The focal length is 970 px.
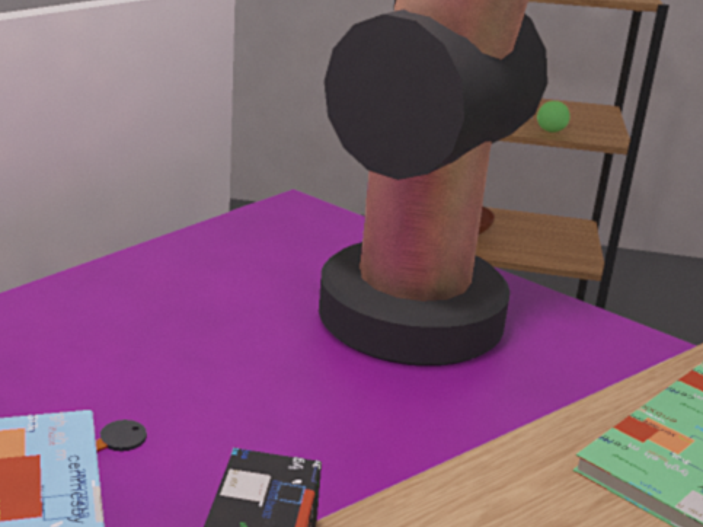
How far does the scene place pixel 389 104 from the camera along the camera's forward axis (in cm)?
56.7

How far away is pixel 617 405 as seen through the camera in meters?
0.60

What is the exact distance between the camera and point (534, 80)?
0.61 m

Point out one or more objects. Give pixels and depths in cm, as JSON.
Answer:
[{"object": "key", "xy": [121, 436], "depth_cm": 52.7}]

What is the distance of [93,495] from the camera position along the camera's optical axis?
42.5 cm

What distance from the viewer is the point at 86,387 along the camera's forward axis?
1.870 feet

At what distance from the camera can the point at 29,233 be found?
78.4 cm

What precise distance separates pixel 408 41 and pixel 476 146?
0.08 metres

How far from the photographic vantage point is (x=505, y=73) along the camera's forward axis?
574mm

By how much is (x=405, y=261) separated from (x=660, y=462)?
0.617ft

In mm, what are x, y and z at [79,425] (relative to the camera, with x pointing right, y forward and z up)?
(-134, 470, -80)

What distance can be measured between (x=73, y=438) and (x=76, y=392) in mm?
109

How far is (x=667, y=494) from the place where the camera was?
1.679 feet

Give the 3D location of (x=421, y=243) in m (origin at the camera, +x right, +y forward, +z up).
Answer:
(0.043, 0.613, 0.012)
